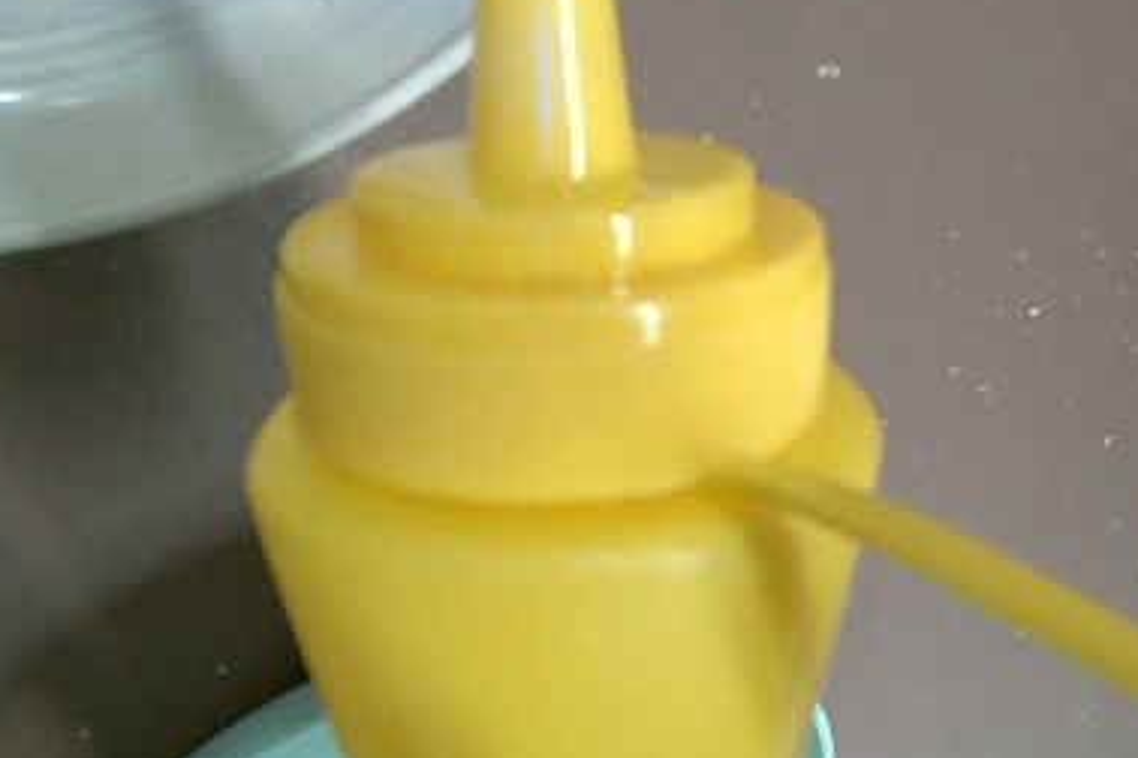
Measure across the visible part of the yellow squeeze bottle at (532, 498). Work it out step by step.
Actual size ~ 4.5 cm
Opposite edges: (275, 573), (866, 403)
Size in pixels = sqrt((866 - 275)**2 + (573 - 403)**2) = 615 px
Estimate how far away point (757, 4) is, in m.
0.195
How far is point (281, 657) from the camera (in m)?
0.224
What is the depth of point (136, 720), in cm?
21.5
